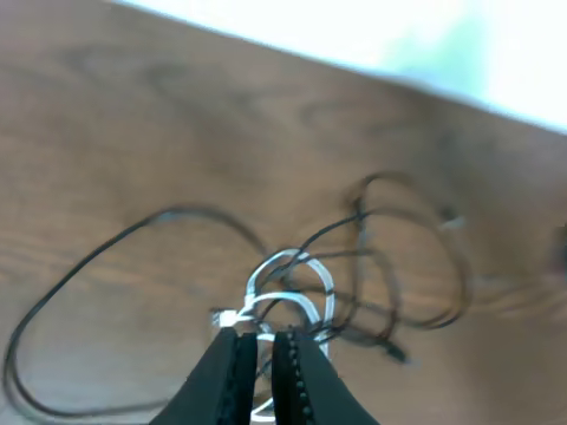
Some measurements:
Along the tool axis, the white coil near (291, 278) sits beyond the tool tip by 29.8cm.
To center on the white coil near (291, 278), the arm must translate right.
